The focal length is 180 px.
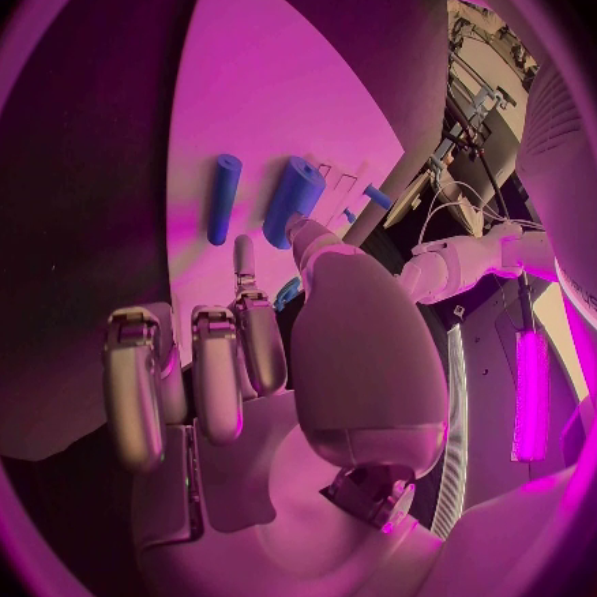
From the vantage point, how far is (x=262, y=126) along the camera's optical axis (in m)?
0.088

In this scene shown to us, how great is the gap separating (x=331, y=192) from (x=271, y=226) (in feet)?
0.231

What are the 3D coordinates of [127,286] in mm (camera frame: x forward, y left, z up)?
(96, 123, 5)

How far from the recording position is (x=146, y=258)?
0.316 feet

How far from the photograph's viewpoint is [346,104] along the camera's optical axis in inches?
4.45

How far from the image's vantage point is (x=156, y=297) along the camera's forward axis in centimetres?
12.7

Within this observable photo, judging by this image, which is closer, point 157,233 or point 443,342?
point 157,233

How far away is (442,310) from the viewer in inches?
95.26

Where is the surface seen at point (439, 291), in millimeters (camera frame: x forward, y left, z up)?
(325, -299, 9)

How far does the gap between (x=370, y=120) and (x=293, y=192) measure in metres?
0.117

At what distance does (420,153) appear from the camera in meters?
0.377

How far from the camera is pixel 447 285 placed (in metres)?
0.326

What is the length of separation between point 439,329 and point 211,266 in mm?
3217

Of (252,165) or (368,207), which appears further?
(368,207)

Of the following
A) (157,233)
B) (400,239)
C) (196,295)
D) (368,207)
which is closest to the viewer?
(157,233)

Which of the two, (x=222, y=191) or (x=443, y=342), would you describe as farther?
(x=443, y=342)

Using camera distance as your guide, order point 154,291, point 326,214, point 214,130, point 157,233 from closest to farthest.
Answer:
point 214,130, point 157,233, point 154,291, point 326,214

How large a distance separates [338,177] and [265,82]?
106 millimetres

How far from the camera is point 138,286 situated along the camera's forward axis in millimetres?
105

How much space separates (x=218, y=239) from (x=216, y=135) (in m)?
0.053

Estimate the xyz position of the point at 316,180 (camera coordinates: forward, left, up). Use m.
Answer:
(0.126, -0.015, 0.071)

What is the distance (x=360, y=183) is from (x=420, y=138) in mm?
248

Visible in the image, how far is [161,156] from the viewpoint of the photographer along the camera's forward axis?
6.4 centimetres
